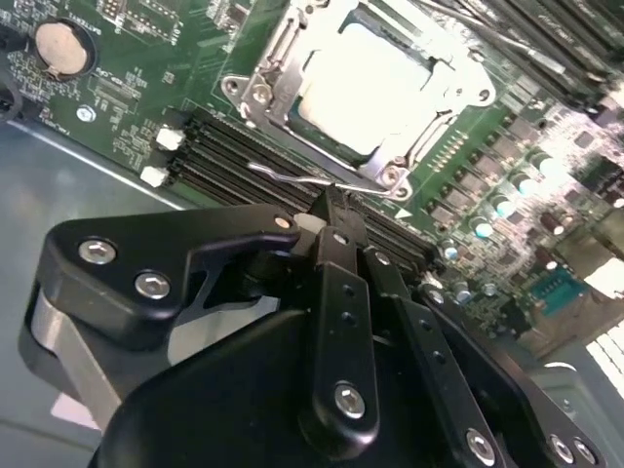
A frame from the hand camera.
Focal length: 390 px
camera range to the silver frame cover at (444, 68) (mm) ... 156
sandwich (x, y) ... sandwich not found
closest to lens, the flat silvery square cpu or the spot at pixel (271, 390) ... spot at pixel (271, 390)
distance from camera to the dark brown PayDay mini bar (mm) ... dark brown PayDay mini bar not found
